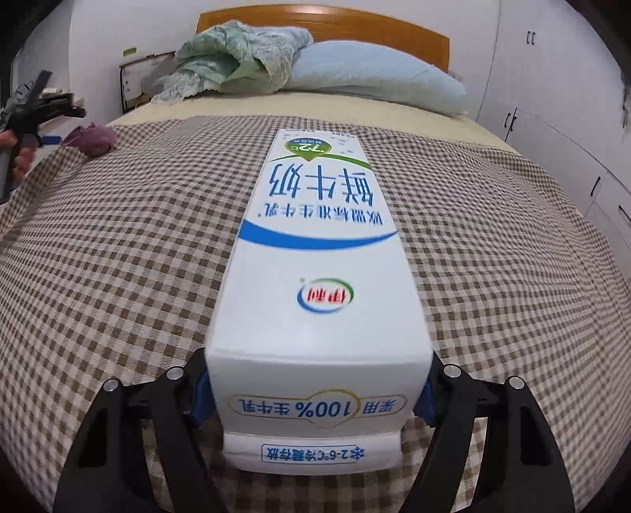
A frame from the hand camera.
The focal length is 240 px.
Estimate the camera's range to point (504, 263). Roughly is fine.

8 in.

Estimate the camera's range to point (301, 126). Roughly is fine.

16 in.

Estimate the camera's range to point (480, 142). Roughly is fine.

23 in.

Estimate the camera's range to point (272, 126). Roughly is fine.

15 in.

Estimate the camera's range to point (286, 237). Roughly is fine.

4 in.

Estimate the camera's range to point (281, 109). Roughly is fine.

21 in.

